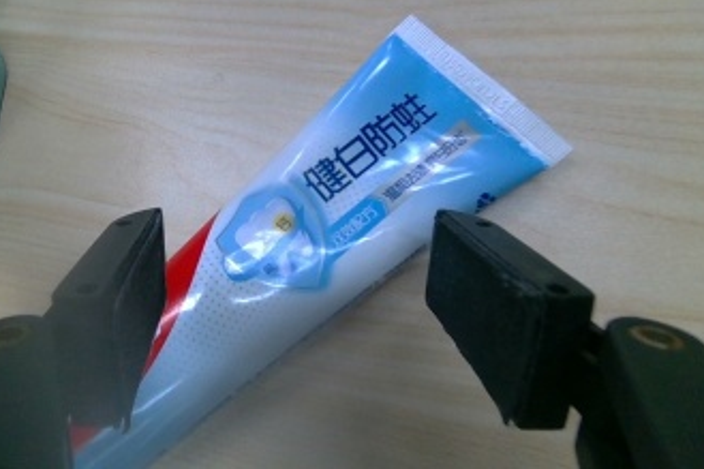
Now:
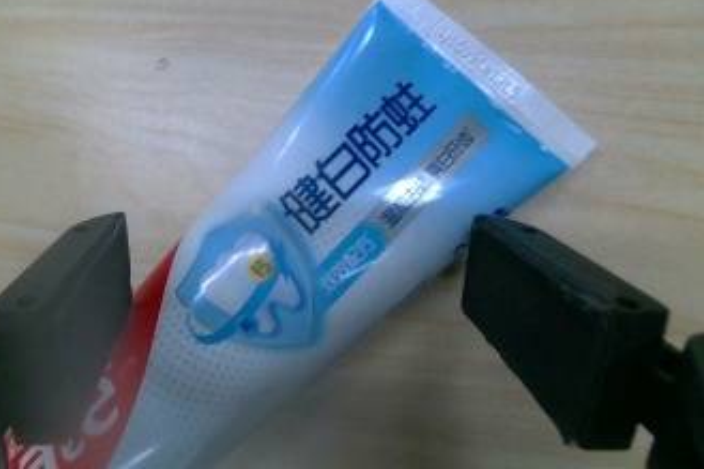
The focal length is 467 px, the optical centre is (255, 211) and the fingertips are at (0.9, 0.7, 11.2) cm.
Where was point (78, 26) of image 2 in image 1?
[154, 47]
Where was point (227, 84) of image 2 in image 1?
[269, 94]
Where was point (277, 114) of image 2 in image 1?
[307, 119]
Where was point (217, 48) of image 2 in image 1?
[263, 67]
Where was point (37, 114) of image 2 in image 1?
[115, 113]
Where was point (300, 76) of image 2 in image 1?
[329, 90]
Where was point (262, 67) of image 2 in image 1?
[298, 82]
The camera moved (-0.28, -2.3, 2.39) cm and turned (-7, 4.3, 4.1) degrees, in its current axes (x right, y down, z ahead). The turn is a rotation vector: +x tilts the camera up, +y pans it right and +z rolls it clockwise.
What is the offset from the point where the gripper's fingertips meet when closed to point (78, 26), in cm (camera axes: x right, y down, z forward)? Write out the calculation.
In image 1: (154, 47)
Lens distortion: small
Without the rotation = (154, 47) rotated by (7, -4.3, -4.1) degrees = (96, -15)
Shift in y = -15 - 26 = -41 px
Pixels from centre = -15 - 211 = -226 px
Depth = (focal length × move down - pixels from centre × move ahead) / shift = (467 × (-2.3) - (-226) × 2.39) / (-41) = (-1074.1 - (-540.14)) / (-41) = -533.96 / (-41) = 13.0 cm
Right of the camera = (x - centre x) × depth / focal length = (78 - 255) × 13.0 / 467 = -4.9 cm
Down from the camera = (y - centre y) × depth / focal length = (26 - 211) × 13.0 / 467 = -5.1 cm
Offset = (right, down, depth) - fingertips = (-4.9, -5.1, 13.0) - (0.9, 0.7, 11.2) = (-5.8, -5.8, 1.8) cm
Is that point where the fingertips would close? no
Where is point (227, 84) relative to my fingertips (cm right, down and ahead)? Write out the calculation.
In image 1: (269, 94)
Lens distortion: small
Without the rotation = (269, 94) rotated by (7, -4.3, -4.1) degrees = (223, 31)
Shift in y = 31 - 84 = -53 px
Pixels from centre = 31 - 211 = -180 px
Depth = (focal length × move down - pixels from centre × move ahead) / shift = (467 × (-2.3) - (-180) × 2.39) / (-53) = (-1074.1 - (-430.2)) / (-53) = -643.9 / (-53) = 12.1 cm
Right of the camera = (x - centre x) × depth / focal length = (227 - 255) × 12.1 / 467 = -0.7 cm
Down from the camera = (y - centre y) × depth / focal length = (84 - 211) × 12.1 / 467 = -3.3 cm
Offset = (right, down, depth) - fingertips = (-0.7, -3.3, 12.1) - (0.9, 0.7, 11.2) = (-1.6, -4.0, 0.9) cm
Is that point where the fingertips would close? no
